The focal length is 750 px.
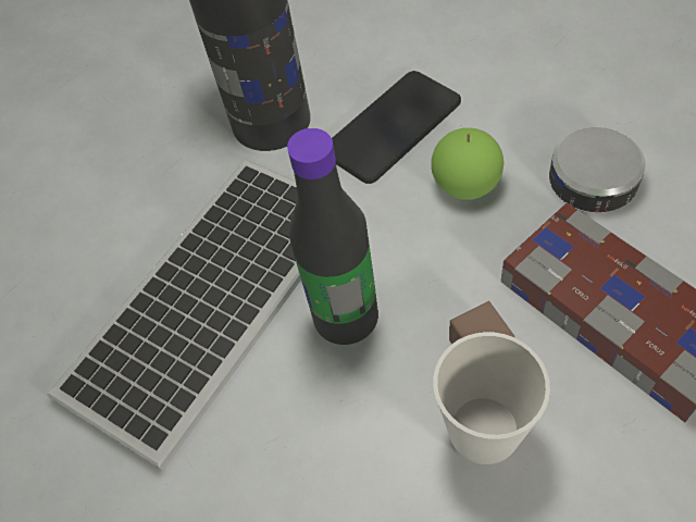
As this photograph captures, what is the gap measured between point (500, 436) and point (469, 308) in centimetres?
18.0

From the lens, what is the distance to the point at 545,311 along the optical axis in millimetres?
656

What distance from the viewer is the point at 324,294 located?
1.950 ft

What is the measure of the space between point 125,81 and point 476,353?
1.824 feet

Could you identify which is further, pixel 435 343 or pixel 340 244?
pixel 435 343

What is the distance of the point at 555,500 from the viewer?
57.6 centimetres

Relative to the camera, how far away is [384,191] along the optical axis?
75.6cm

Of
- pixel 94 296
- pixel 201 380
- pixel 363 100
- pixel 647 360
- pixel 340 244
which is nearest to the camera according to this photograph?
pixel 340 244

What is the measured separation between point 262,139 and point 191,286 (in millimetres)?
185

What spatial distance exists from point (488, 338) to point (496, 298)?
4.95 inches

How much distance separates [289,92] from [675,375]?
1.442 feet

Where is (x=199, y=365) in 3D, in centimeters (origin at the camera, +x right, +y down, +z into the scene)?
(-12.9, 9.1, 65.1)

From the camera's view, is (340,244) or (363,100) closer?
(340,244)

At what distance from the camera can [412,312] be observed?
2.223ft

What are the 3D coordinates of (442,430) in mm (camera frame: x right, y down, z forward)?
(77, 139, 615)

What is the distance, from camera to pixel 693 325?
60.3cm

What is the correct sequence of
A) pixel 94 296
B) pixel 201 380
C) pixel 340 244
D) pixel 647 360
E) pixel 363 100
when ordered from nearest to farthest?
pixel 340 244, pixel 647 360, pixel 201 380, pixel 94 296, pixel 363 100

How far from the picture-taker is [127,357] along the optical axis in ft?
2.17

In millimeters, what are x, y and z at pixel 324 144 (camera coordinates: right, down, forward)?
(-15, -76, 490)

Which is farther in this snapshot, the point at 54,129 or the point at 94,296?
the point at 54,129

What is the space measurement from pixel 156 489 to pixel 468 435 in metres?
0.27

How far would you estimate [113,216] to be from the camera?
77.4 centimetres

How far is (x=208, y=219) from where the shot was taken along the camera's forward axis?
73.9cm
